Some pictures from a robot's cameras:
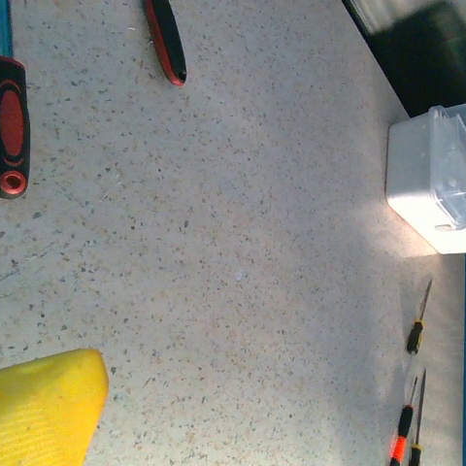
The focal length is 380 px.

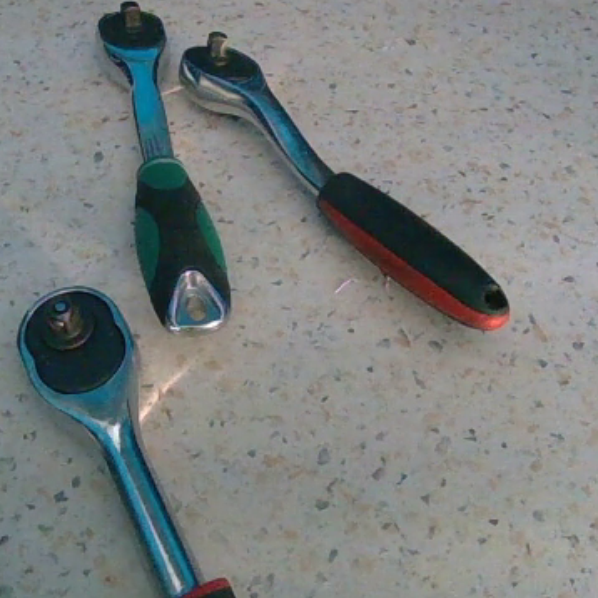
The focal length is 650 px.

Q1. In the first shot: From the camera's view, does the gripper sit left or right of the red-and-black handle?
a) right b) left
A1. a

